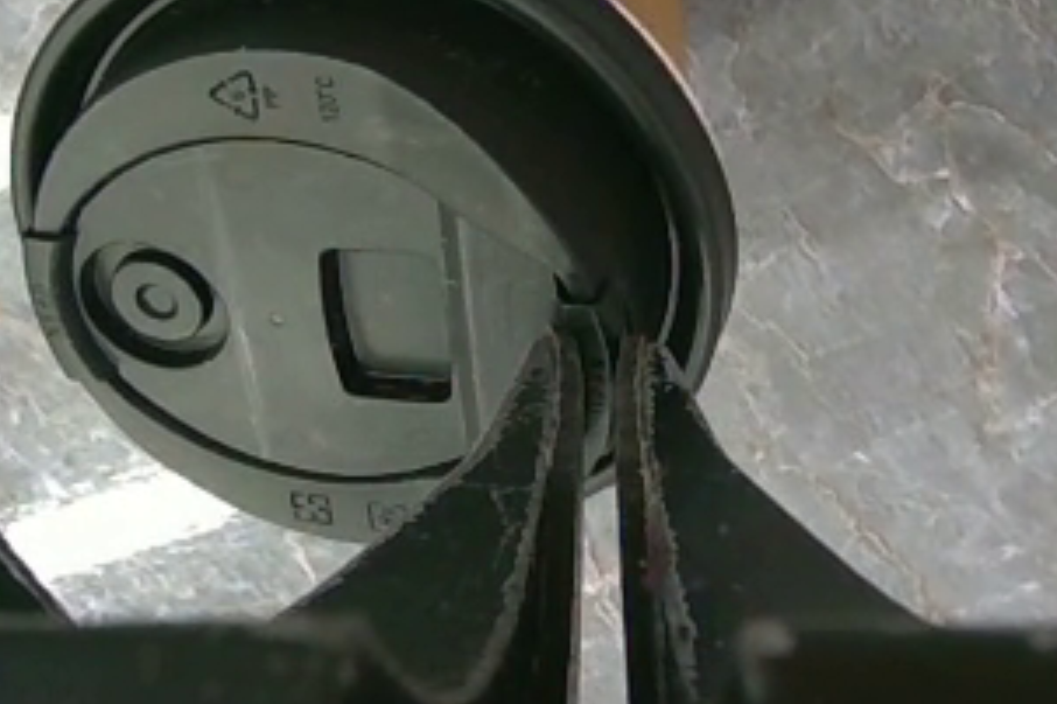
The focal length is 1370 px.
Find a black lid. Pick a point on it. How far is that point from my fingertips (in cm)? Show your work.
Where the fingertips would meet: pixel (602, 377), depth ≈ 14.9 cm
Black lid: pixel (334, 138), depth ≈ 14.6 cm
Forward = object depth - fingertip depth = 14.6 - 14.9 = -0.3 cm
Right of the fingertips ≈ -2.9 cm
Down from the fingertips ≈ -2.6 cm
Distance = √(forward² + right² + down²) = √((-0.3)² + (-2.9)² + (-2.6)²) = 3.9 cm
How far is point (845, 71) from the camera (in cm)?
26.1
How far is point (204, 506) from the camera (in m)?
0.333
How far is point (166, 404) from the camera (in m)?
0.174
